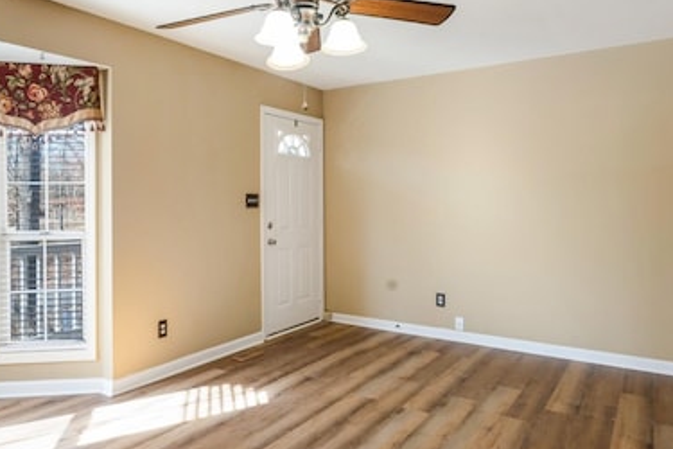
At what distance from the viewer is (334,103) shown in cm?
534

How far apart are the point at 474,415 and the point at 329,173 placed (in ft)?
9.52

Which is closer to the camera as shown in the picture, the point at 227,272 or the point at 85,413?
the point at 85,413

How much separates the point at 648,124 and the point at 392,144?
2.05 meters

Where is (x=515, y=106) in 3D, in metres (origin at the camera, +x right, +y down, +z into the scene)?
(1.49, -1.00, 4.45)

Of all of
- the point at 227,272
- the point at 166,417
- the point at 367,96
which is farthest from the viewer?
the point at 367,96

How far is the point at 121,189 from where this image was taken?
3.37 meters

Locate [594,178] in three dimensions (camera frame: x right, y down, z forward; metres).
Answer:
(1.99, -0.37, 4.20)

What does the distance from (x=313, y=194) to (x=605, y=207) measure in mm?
2574

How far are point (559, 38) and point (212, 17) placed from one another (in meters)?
2.74

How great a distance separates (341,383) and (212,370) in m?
0.99

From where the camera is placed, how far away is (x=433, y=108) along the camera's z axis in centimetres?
481

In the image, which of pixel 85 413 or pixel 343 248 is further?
pixel 343 248

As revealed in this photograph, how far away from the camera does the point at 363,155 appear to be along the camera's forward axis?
205 inches

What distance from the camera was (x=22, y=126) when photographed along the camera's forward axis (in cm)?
310

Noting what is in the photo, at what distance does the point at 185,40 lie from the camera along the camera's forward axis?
145 inches

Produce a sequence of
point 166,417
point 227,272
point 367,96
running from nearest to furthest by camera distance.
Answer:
point 166,417 < point 227,272 < point 367,96

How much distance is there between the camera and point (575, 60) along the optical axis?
13.8 feet

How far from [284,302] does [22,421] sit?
2469mm

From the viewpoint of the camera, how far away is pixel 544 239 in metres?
4.41

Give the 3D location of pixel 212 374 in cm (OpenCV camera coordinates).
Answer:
(-92, 110, 380)

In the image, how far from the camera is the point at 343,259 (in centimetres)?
539

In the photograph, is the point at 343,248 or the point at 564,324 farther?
the point at 343,248
